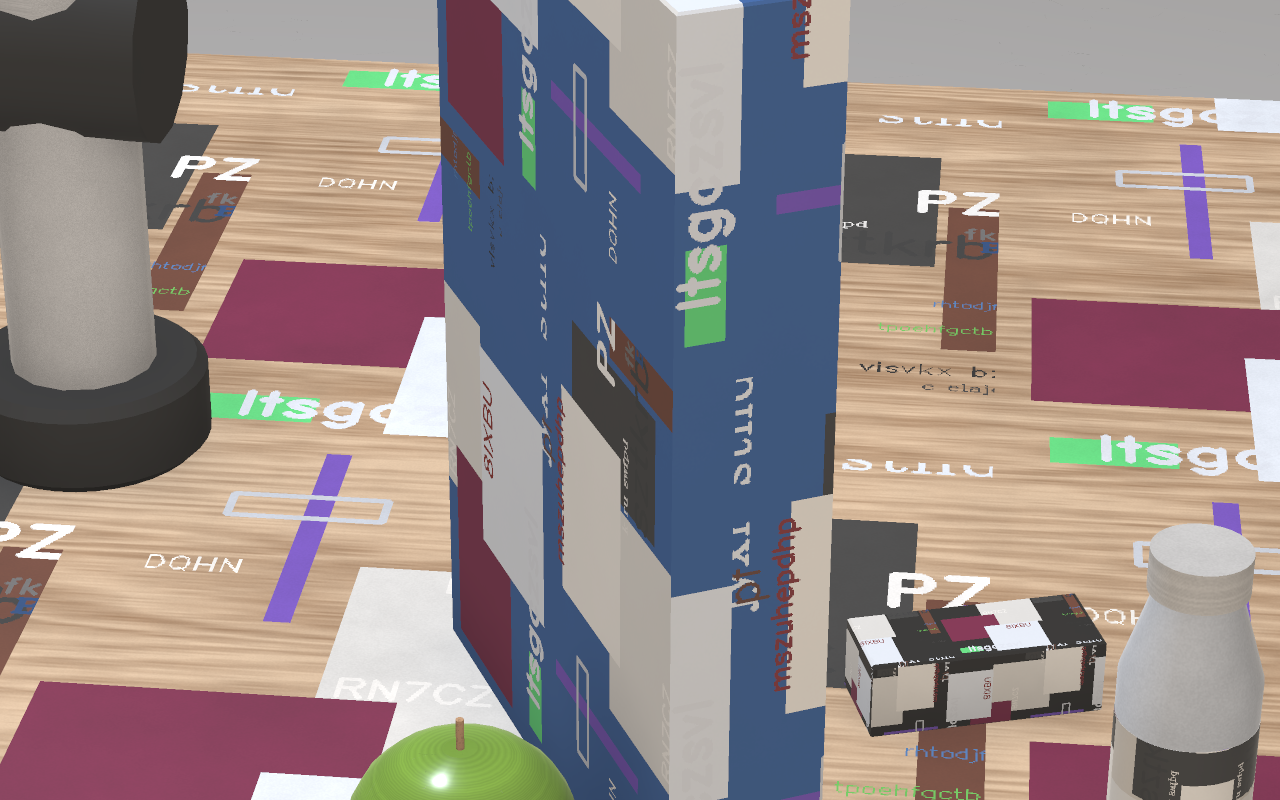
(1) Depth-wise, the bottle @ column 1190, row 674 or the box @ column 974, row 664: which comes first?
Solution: The bottle.
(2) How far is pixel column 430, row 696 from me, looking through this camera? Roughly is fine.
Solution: Approximately 45 inches.
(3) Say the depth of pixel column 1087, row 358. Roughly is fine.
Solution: Approximately 54 inches.
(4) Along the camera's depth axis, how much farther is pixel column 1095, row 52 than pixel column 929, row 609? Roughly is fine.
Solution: Approximately 112 inches.
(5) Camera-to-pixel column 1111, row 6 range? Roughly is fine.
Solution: Approximately 163 inches.
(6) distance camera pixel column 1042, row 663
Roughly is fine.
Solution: Approximately 44 inches.
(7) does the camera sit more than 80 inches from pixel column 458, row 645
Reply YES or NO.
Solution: NO.
